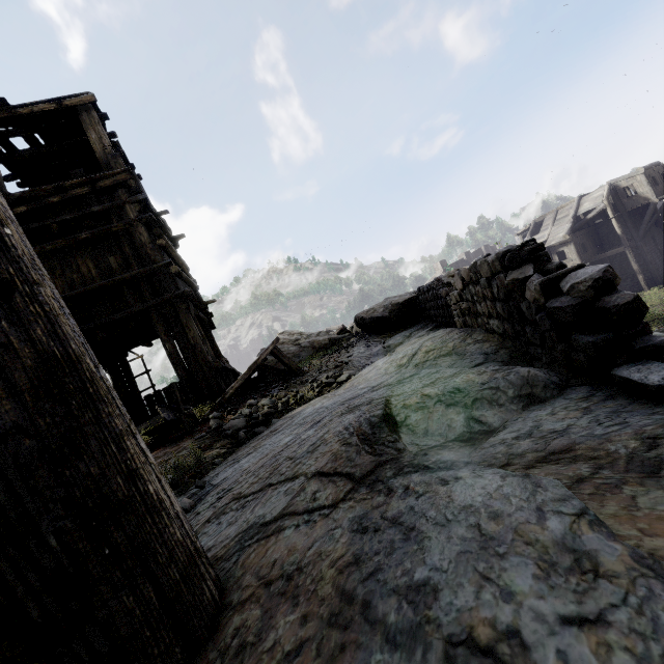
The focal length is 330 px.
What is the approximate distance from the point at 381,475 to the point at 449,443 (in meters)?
0.40

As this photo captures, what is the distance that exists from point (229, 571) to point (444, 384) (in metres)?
1.48

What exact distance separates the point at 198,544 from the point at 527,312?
215cm

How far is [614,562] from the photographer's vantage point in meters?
0.66

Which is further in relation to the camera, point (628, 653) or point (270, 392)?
point (270, 392)

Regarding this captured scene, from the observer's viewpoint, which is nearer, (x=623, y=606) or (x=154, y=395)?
(x=623, y=606)

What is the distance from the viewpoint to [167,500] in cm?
101

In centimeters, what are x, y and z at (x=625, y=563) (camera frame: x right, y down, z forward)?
(57, 45, 65)

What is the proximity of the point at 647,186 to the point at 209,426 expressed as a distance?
39.4 metres

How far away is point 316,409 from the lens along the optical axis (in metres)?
3.35

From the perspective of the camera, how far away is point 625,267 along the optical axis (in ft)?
102

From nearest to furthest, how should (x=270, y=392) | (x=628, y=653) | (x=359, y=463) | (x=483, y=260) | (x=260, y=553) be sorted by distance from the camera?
(x=628, y=653) < (x=260, y=553) < (x=359, y=463) < (x=483, y=260) < (x=270, y=392)

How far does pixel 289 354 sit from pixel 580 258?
103ft

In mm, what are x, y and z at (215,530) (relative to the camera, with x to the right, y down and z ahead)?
(-571, 972, 1624)

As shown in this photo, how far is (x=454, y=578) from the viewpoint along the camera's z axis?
0.74 m

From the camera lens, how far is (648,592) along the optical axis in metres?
0.57

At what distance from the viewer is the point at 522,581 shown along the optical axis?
678mm

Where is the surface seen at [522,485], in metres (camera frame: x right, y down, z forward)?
(0.58, 0.47, 1.01)

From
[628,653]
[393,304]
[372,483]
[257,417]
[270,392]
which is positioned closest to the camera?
[628,653]

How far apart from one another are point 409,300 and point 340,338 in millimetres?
3714

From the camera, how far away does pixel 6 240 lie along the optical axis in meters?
0.93

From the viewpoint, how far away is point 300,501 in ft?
4.53
